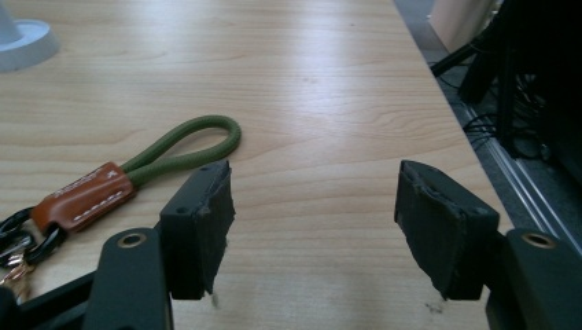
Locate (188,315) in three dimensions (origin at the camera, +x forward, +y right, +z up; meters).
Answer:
(0.110, -0.038, -0.056)

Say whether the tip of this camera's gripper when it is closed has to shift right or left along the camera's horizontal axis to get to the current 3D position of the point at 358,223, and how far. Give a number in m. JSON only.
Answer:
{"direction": "right", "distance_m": 0.023}

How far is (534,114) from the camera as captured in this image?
3.437ft

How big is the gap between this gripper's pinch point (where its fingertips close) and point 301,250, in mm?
35

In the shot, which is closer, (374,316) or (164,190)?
(374,316)

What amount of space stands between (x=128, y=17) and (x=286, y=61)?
179mm

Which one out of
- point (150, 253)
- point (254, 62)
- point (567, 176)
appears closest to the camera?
point (150, 253)

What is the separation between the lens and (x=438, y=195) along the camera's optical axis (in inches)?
2.97

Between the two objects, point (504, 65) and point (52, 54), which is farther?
point (504, 65)

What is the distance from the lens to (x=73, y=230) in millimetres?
127

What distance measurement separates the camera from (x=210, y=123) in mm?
177

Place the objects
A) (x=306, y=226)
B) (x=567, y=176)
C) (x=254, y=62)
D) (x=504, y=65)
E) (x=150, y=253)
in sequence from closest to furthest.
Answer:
(x=150, y=253) < (x=306, y=226) < (x=254, y=62) < (x=567, y=176) < (x=504, y=65)

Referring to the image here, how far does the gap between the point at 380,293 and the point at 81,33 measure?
0.319m

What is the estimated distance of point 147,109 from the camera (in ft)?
0.637

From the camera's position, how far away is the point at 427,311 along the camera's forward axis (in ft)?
0.368

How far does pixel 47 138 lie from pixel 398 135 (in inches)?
8.20

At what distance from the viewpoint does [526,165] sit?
999 mm

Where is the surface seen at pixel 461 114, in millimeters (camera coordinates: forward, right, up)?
(1185, 685, 199)

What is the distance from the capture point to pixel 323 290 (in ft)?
0.384

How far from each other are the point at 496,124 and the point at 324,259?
3.951 feet

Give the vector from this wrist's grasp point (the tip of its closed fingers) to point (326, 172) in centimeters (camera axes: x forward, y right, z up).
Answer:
(4.7, 1.0, 0.2)

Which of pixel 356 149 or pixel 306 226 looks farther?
pixel 356 149

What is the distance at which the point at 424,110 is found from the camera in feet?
0.650

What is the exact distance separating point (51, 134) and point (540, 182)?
4.034 feet

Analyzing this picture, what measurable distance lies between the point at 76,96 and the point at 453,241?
0.236 metres

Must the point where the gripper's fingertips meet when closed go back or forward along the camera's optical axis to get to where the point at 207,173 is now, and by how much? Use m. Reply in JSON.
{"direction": "back", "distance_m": 0.022}

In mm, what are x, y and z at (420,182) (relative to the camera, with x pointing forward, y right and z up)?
(84, 37, -5)
